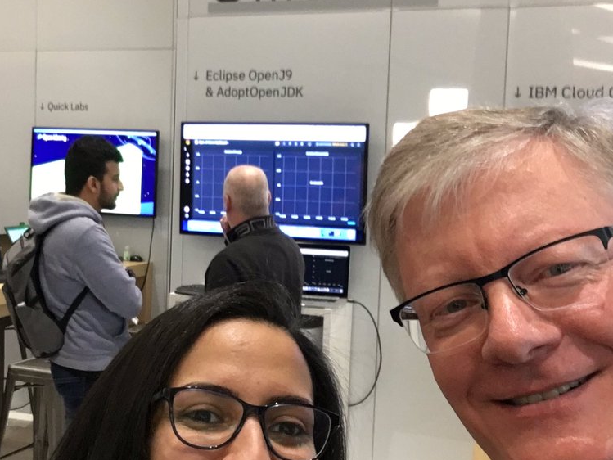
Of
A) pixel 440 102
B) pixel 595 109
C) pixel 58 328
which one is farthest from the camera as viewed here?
pixel 440 102

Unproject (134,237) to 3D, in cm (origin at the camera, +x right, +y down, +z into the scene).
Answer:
(-119, 5, 551)

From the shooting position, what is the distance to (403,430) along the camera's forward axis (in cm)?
401

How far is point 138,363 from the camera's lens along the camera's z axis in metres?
1.18

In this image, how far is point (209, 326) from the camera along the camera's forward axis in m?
1.22

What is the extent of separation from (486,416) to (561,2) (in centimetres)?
324

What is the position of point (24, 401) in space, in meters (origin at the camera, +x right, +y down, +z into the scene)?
(-2.15, 1.31, 6.02)

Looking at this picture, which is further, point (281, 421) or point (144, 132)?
point (144, 132)

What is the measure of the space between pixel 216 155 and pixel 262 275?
1.20 meters

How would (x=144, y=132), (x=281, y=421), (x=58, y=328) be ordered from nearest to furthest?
(x=281, y=421) → (x=58, y=328) → (x=144, y=132)

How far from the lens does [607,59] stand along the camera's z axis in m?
3.69

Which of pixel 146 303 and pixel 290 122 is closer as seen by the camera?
pixel 290 122

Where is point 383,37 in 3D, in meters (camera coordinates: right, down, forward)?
(0.37, -0.94, 3.96)

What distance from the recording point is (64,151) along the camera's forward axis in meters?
5.32

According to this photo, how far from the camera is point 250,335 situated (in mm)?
1203

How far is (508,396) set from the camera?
84 cm

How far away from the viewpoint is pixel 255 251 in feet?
10.8

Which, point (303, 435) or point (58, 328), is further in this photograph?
point (58, 328)

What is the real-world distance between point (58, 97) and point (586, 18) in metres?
3.41

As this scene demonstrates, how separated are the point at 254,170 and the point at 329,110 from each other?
32.3 inches

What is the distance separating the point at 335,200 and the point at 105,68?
88.3 inches

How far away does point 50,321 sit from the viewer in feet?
10.7

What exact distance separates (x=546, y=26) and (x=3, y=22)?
374 centimetres
